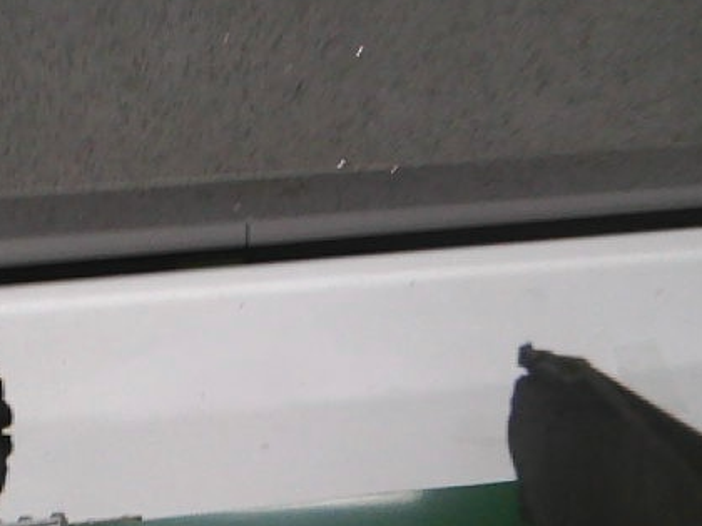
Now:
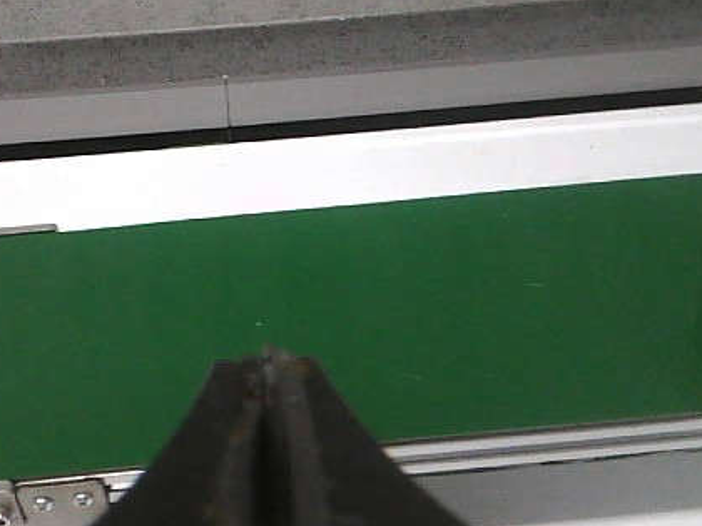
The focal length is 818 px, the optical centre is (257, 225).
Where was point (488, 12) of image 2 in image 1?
[568, 160]
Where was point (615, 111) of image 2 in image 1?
[687, 232]
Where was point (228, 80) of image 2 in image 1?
[250, 220]
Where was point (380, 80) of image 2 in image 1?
[427, 210]
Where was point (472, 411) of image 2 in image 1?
out of view
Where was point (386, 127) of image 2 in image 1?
[427, 245]
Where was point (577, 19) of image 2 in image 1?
[669, 164]
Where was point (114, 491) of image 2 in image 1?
out of view
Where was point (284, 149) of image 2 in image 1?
[311, 278]
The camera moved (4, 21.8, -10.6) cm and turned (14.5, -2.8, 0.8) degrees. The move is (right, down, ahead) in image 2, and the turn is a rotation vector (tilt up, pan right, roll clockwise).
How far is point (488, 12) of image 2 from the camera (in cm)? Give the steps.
In image 1: (568, 160)
Lens distortion: small
Corrected for the turn = (568, 160) rotated by (-14.5, 2.8, -0.8) degrees = (619, 365)
Parallax in y = 365 − 12 = 353 px
Pixels from centre = 365 − 225 = 140 px
Depth = (focal length × move down − pixels from centre × move ahead) ÷ parallax = (818 × 21.8 − 140 × (-10.6)) ÷ 353 = (17832.4 − (-1484)) ÷ 353 = 19316.4 ÷ 353 = 54.7 cm
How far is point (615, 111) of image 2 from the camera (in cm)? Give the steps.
In image 1: (687, 232)
Lens distortion: small
Corrected for the turn = (687, 232) rotated by (-14.5, 2.8, -0.8) degrees = (757, 440)
Parallax in y = 440 − 111 = 329 px
Pixels from centre = 440 − 225 = 215 px
Depth = (focal length × move down − pixels from centre × move ahead) ÷ parallax = (818 × 21.8 − 215 × (-10.6)) ÷ 329 = (17832.4 − (-2279)) ÷ 329 = 20111.4 ÷ 329 = 61.1 cm
